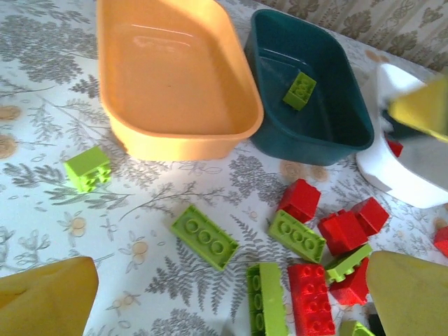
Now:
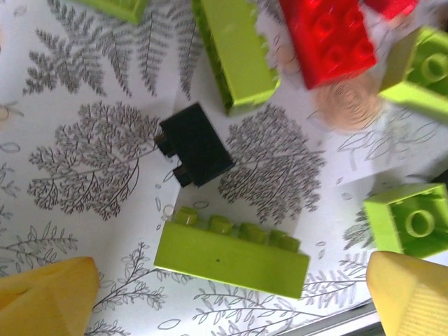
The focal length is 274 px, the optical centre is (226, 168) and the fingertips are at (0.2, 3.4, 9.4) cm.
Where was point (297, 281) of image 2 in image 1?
out of view
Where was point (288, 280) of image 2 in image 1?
out of view
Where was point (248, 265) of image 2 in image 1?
out of view
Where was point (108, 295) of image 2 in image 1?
out of view
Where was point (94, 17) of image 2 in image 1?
[196, 258]
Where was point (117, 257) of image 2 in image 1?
out of view
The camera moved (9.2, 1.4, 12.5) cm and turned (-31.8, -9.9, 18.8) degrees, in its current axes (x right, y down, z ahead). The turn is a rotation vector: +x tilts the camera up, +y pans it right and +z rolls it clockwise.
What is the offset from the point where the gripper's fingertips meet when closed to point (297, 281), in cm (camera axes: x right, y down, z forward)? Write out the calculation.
In image 1: out of view, so can't triangulate
Depth ≈ 11.6 cm
Right of the camera = (x - centre x) × depth / focal length = (297 - 226) × 11.6 / 274 = 3.0 cm
Down from the camera = (y - centre y) × depth / focal length = (281 - 168) × 11.6 / 274 = 4.8 cm
From the fingertips = (right, down, depth) - fingertips = (3.0, 4.8, 11.6) - (0.2, 3.4, 9.4) = (2.8, 1.4, 2.2) cm
Would closing now pinch that exact spot? no
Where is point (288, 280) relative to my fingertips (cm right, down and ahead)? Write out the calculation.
In image 1: out of view, so can't triangulate
Depth ≈ 11.5 cm
Right of the camera = (x - centre x) × depth / focal length = (288 - 226) × 11.5 / 274 = 2.6 cm
Down from the camera = (y - centre y) × depth / focal length = (280 - 168) × 11.5 / 274 = 4.7 cm
From the fingertips = (right, down, depth) - fingertips = (2.6, 4.7, 11.5) - (0.2, 3.4, 9.4) = (2.4, 1.3, 2.1) cm
Would closing now pinch that exact spot? no
